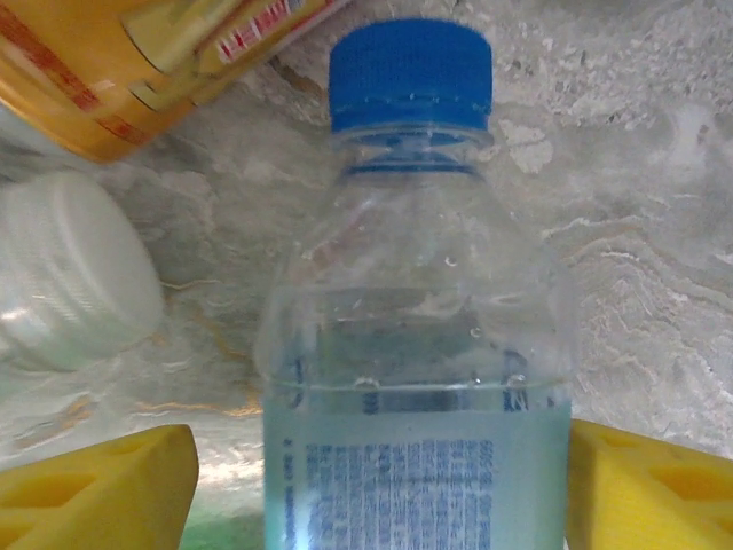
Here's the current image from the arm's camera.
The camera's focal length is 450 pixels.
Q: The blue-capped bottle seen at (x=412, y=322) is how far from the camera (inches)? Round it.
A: Maybe 3 in.
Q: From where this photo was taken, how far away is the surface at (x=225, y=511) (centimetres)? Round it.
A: It's 12 cm away.
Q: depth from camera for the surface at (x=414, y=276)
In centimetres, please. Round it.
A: The camera is 8 cm from the surface at (x=414, y=276).
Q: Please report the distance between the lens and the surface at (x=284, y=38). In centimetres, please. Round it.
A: 9 cm from the camera.
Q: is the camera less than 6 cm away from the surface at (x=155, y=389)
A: no
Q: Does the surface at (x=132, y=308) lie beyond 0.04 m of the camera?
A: yes
